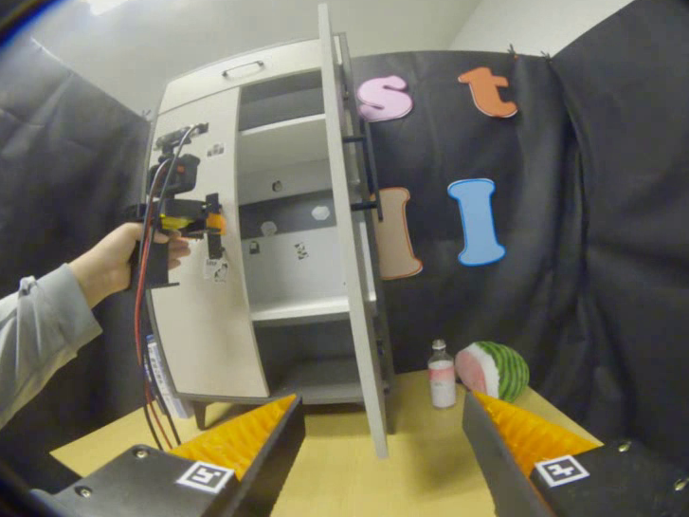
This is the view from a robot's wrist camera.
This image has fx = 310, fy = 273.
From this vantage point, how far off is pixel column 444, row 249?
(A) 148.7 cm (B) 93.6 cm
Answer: B
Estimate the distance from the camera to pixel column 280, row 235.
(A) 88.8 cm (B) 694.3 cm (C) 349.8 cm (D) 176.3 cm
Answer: A
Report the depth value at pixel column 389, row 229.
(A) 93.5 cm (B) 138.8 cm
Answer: A
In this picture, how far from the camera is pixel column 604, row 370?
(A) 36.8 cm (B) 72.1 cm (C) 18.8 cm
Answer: B
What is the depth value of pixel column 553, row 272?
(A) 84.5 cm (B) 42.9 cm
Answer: A
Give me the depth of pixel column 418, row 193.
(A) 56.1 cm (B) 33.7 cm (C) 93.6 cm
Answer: C
